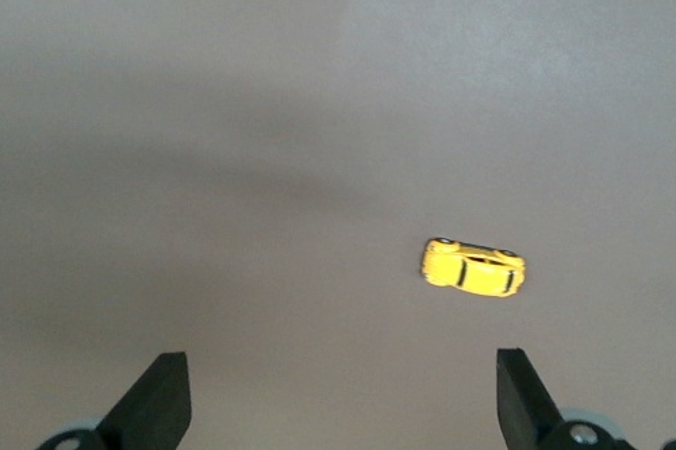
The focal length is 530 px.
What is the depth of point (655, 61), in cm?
51.8
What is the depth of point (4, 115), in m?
0.545
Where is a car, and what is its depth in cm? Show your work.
Position in the image: (467, 266)
Edges: (424, 259), (523, 278)
Apparent size = √((523 - 424)² + (278 - 259)²) = 101 px
Actual size ≈ 10.5 cm
Depth = focal length · actual size / apparent size = 530 · 10.5 / 101 = 55.1 cm
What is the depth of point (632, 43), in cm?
51.5
